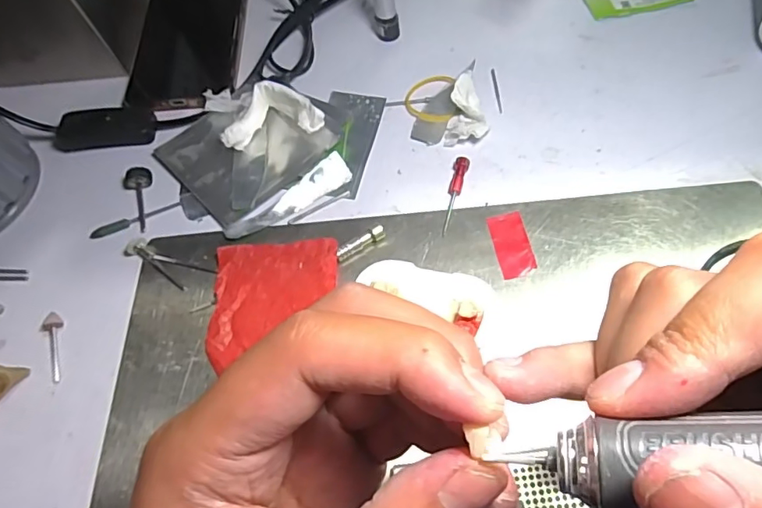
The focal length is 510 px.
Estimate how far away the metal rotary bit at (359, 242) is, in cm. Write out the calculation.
Opposite edges: (337, 257), (384, 231)
Actual size across the line of sight ≈ 3.4 cm
Size in the image = √((384 − 337)² + (257 − 231)²) = 54 px
Distance = focal length × actual size / size in the image = 510 × 3.4 / 54 = 32.1 cm
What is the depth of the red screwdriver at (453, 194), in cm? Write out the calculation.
Opposite edges: (467, 157), (441, 235)
Actual size across the line of sight ≈ 5.3 cm
Size in the image = √((467 − 441)² + (235 − 157)²) = 82 px
Distance = focal length × actual size / size in the image = 510 × 5.3 / 82 = 33.0 cm
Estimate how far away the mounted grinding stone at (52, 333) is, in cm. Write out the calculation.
Opposite edges: (56, 312), (52, 382)
Actual size across the line of sight ≈ 3.9 cm
Size in the image = √((56 − 52)² + (382 − 312)²) = 70 px
Distance = focal length × actual size / size in the image = 510 × 3.9 / 70 = 28.4 cm
